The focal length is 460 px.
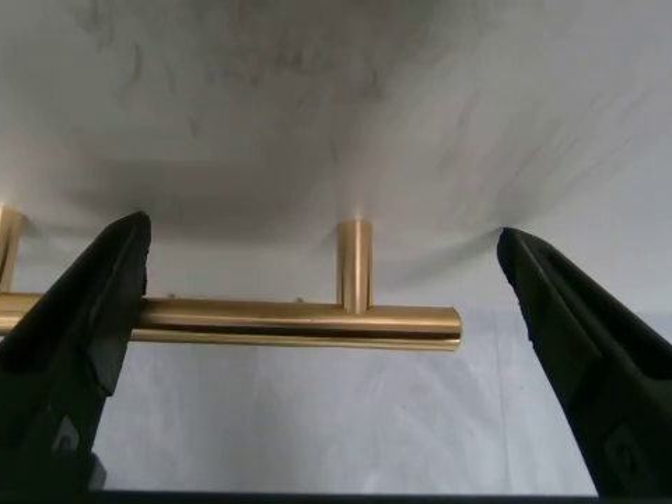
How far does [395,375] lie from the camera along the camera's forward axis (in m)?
0.544

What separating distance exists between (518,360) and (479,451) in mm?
117

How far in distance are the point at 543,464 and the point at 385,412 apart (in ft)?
0.632

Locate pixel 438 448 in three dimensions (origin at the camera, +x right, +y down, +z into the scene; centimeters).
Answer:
(11.6, 22.4, 53.3)

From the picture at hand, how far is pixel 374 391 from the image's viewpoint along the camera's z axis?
53.5 centimetres

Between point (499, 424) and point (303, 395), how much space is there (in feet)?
0.760

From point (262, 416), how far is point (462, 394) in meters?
0.235

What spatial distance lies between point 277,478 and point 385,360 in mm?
178

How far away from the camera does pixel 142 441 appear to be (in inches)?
18.99

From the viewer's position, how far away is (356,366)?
53.9 cm

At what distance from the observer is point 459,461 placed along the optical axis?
535mm

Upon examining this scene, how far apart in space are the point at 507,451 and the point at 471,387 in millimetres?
81

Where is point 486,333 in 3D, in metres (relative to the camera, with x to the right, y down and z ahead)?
(0.181, 0.099, 0.572)

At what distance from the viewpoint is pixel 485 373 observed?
562 mm

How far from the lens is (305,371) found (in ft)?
1.734

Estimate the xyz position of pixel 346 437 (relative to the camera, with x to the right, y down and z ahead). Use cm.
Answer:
(1.1, 20.9, 51.9)

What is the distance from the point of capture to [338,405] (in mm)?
525

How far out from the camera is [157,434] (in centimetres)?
48.6
